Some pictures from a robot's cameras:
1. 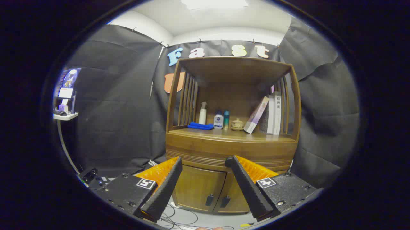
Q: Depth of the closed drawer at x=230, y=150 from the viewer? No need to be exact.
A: 13 inches
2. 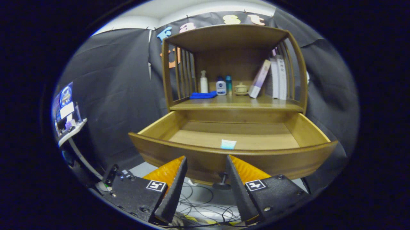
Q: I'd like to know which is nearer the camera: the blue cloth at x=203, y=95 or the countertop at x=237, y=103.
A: the countertop
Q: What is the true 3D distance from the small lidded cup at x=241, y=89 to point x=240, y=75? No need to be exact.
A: 5 inches
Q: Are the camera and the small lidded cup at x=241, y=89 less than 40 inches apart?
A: yes
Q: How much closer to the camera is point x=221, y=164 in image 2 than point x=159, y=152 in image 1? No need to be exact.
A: 37 inches
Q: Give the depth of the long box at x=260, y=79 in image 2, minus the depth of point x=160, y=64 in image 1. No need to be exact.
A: -27 inches
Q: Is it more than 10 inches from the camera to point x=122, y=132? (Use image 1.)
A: yes
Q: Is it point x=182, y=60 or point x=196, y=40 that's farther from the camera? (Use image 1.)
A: point x=196, y=40
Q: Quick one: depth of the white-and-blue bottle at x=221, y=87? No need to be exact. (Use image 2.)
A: 25 inches
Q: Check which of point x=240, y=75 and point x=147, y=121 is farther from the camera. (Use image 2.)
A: point x=147, y=121
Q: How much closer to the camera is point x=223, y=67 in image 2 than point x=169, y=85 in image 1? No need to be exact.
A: 19 inches
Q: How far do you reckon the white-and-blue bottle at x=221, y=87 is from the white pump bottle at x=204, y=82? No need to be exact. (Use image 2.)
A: 4 inches
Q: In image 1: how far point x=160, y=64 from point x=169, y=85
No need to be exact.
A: 17 inches
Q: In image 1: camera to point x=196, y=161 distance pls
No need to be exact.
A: 14 inches
